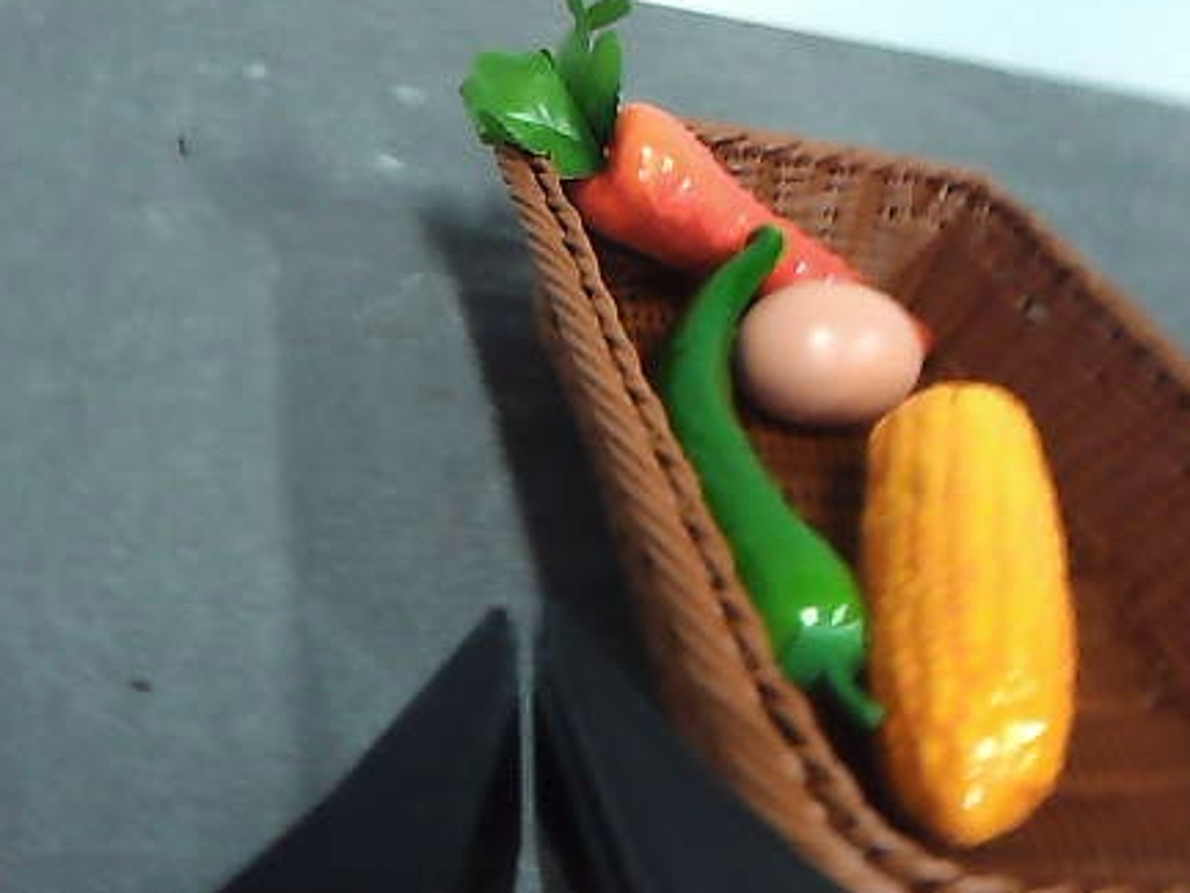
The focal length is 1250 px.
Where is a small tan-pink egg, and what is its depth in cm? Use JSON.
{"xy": [830, 354], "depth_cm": 36.7}
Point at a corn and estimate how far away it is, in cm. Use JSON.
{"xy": [968, 610], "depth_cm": 26.7}
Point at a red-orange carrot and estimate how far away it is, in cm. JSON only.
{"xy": [687, 194], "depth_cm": 38.3}
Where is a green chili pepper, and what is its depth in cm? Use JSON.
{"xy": [739, 478], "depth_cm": 30.0}
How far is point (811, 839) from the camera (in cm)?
19.4
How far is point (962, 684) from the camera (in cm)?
25.3
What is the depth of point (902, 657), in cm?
26.4
